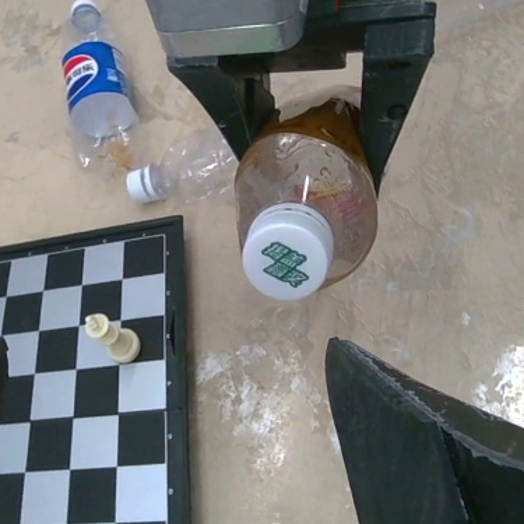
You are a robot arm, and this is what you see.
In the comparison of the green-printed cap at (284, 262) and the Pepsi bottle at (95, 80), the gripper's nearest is the green-printed cap.
